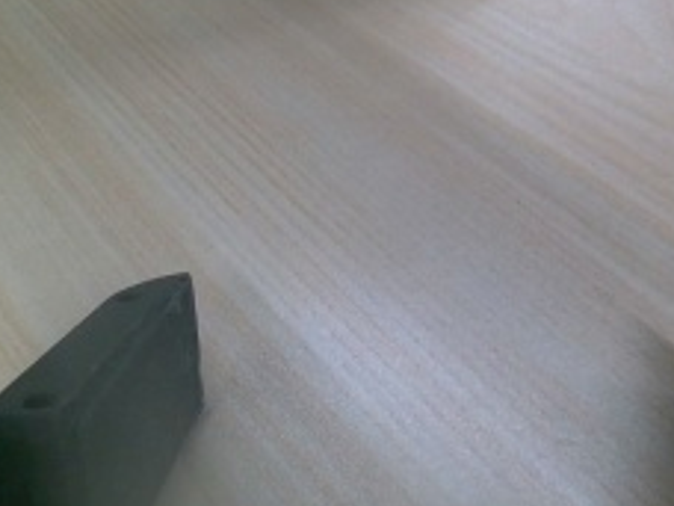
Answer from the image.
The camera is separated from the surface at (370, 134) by 13.1 cm.
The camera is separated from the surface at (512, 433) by 9.8 cm.
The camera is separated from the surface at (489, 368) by 10.4 cm.
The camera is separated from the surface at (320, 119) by 13.4 cm.
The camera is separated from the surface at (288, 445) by 10.0 cm.
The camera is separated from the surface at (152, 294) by 8.3 cm.
